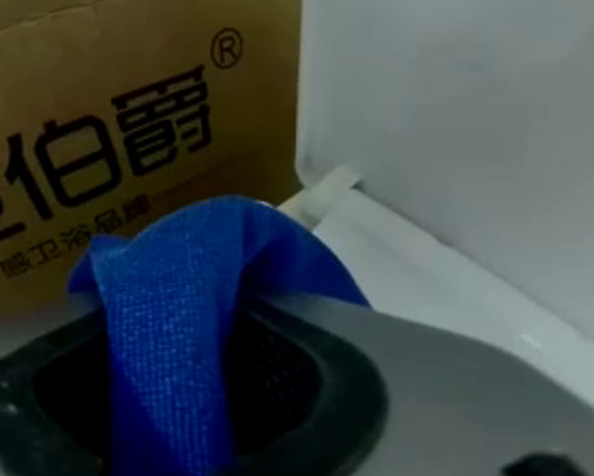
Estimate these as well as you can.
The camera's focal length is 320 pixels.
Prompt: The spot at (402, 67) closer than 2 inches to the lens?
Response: No.

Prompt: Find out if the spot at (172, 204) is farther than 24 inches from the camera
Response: No.

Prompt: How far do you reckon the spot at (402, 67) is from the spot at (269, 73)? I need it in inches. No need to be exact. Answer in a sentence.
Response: Going straight from the spot at (402, 67) to the spot at (269, 73) covers 7 inches.

